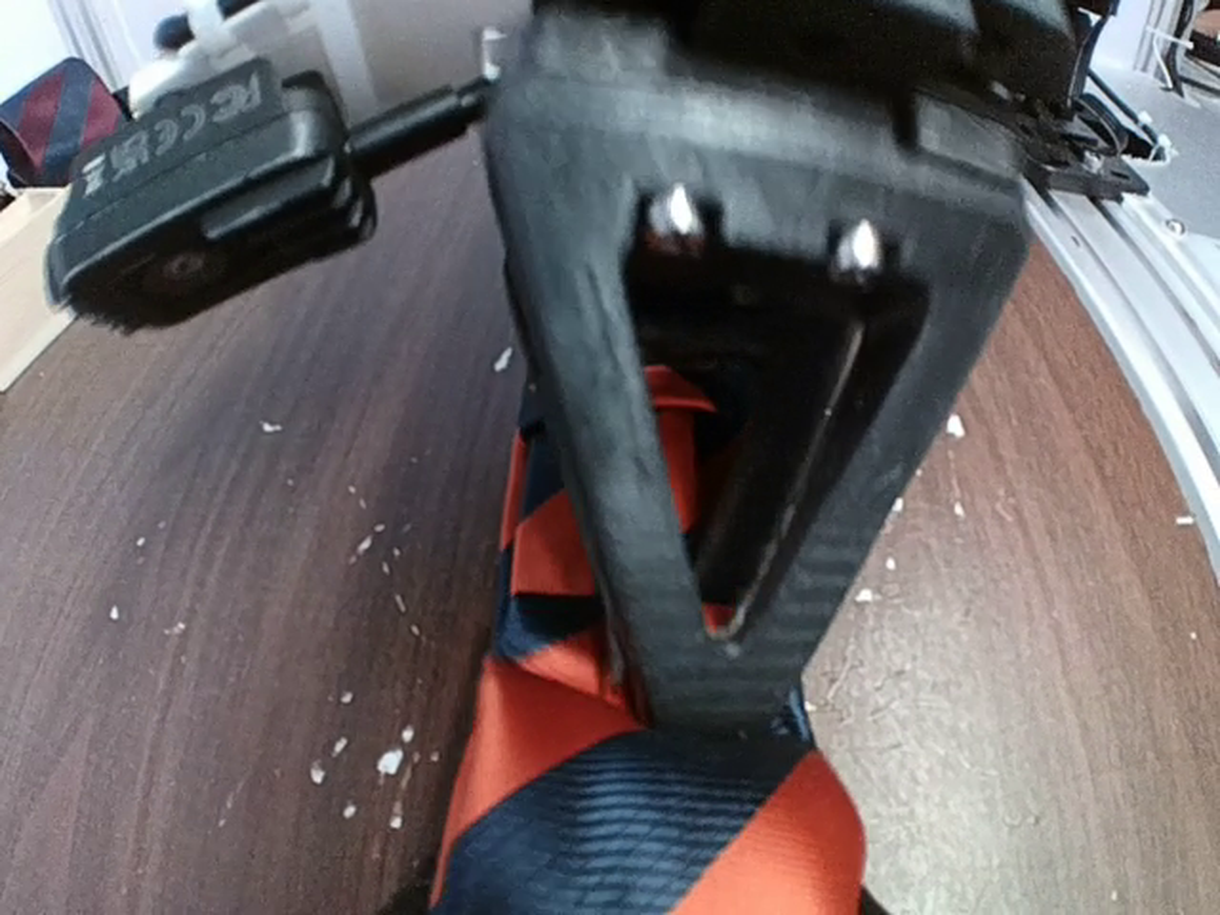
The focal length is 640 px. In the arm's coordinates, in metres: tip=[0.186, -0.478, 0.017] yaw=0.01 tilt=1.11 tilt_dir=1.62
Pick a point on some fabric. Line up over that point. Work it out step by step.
Fabric: pixel (586, 809)
Spot straight below the gripper: (633, 810)
Gap right in the picture ~ -0.001 m
Gap up in the picture ~ -0.007 m
Picture right, in the arm's axes = (cos(yaw), sin(yaw)) = (cos(0.01), sin(0.01)) = (1.000, 0.010)
Picture up, in the arm's axes = (-sin(yaw), cos(yaw)) = (-0.010, 1.000)
Move = gap right * picture right + gap up * picture up = -0.001 * (1.000, 0.010) + (-0.007) * (-0.010, 1.000) = (-0.001, -0.007) m
Goal = tip + move = (0.186, -0.478) + (-0.001, -0.007) = (0.185, -0.485) m
Length of the move = sqrt((-0.001)**2 + (-0.007)**2) = 0.007 m
Lined up before moving (within 0.02 m)? 0.007 < 0.02, so yes
